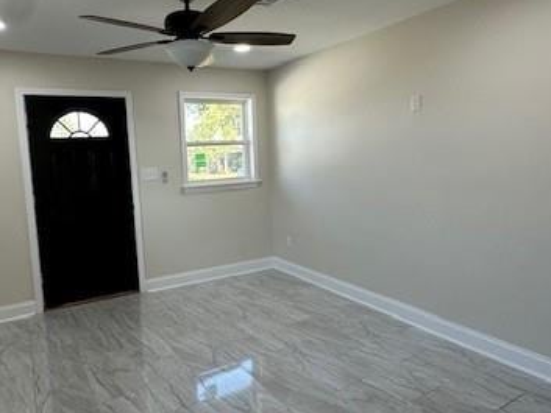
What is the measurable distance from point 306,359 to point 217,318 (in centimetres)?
100

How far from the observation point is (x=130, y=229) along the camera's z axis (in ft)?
13.6

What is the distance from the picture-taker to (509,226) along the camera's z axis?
282 centimetres

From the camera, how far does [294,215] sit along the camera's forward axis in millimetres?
4698

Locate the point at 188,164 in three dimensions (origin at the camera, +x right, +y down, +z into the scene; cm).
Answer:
(-99, -47, 443)

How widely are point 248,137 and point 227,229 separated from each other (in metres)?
1.13

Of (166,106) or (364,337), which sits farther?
(166,106)

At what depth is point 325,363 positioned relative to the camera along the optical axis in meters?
2.85

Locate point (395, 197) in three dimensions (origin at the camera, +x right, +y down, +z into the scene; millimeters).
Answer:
(979, -88, 3539)

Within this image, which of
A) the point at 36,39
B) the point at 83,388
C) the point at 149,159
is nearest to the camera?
the point at 83,388

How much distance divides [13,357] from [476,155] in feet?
11.9

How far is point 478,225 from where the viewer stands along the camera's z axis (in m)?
2.99

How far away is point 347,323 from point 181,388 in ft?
5.01

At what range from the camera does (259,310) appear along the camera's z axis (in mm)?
3766

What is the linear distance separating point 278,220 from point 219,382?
8.42ft

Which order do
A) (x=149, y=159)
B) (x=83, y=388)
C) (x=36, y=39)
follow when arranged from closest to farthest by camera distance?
1. (x=83, y=388)
2. (x=36, y=39)
3. (x=149, y=159)

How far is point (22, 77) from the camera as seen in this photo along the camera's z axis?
3427mm

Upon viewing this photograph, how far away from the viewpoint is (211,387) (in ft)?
8.36

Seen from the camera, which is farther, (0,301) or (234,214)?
(234,214)

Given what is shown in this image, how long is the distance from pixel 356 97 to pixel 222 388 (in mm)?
2662

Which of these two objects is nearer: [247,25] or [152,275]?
[247,25]

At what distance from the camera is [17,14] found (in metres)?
2.52

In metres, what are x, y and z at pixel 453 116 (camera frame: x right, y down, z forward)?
(1.24, -0.65, 3.03)
